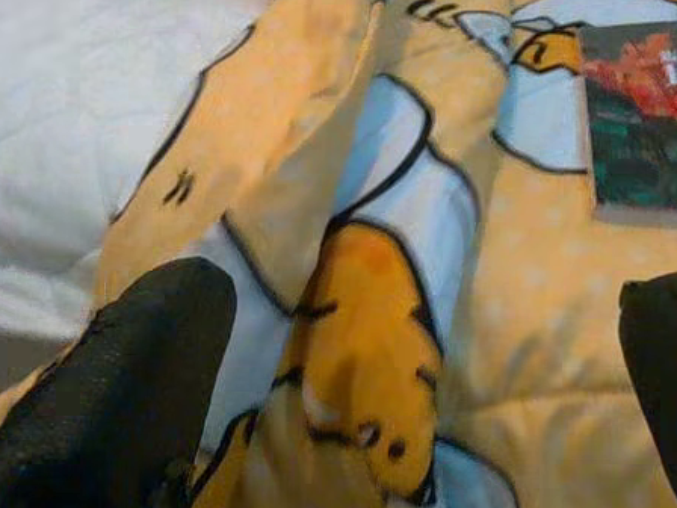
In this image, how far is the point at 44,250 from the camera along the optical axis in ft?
1.442

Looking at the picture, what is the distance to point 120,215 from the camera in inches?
15.46

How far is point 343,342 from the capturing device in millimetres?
311

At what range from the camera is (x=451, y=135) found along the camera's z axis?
1.109 feet

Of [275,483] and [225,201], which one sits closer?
[225,201]

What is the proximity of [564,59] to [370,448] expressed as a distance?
1.024ft

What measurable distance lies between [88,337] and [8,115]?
0.475 meters

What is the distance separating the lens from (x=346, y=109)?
0.320 metres

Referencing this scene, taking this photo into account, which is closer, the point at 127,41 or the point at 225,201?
the point at 225,201

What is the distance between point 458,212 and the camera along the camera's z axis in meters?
0.317

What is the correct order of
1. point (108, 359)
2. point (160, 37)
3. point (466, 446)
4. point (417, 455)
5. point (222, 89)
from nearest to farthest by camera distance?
point (108, 359) → point (417, 455) → point (466, 446) → point (222, 89) → point (160, 37)

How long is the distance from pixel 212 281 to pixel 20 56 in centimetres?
52.6

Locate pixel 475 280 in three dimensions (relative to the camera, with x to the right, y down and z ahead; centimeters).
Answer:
(7.1, 1.4, 31.5)

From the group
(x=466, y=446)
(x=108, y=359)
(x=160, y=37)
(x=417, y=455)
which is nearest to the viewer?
(x=108, y=359)

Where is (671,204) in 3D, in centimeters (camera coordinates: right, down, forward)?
(18.0, -2.6, 32.3)

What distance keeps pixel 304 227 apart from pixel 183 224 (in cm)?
8.1

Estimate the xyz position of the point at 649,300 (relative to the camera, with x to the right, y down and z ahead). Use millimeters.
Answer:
(47, 7, 90)

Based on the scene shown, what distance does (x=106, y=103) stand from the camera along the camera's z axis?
0.467 m

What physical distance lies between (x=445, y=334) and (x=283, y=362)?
0.341 ft

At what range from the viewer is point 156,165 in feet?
1.261

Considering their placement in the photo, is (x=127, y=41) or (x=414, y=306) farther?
(x=127, y=41)

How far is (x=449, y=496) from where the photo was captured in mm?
323

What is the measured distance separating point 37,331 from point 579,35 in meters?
0.447
